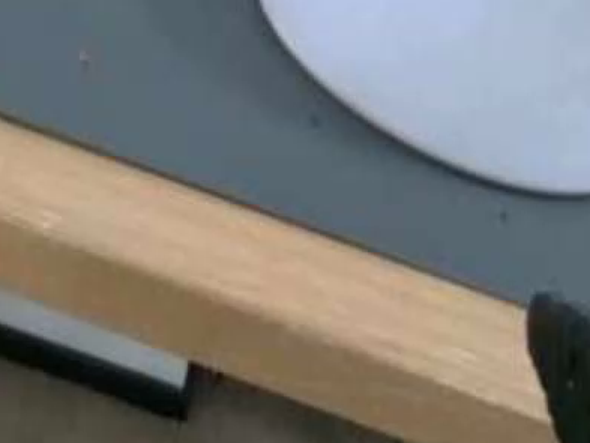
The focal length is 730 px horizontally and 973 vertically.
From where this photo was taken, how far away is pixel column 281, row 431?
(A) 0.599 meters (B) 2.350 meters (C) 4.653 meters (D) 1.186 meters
(D)
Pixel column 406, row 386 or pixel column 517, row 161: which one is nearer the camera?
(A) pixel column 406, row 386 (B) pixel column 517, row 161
(A)
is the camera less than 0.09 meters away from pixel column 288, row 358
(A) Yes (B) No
(B)
